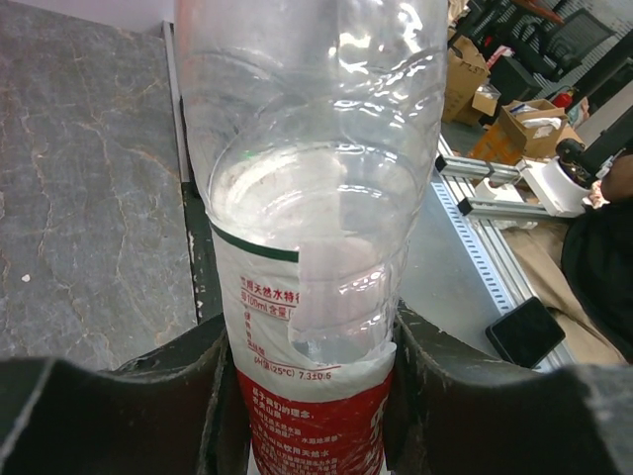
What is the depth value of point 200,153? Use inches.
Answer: 3.0 inches
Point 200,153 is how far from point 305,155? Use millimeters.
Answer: 22 millimeters
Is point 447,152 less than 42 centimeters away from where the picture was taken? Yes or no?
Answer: no
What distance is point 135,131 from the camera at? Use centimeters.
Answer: 51.7 centimeters
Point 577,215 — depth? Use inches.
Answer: 34.6 inches
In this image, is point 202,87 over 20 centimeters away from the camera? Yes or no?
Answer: no
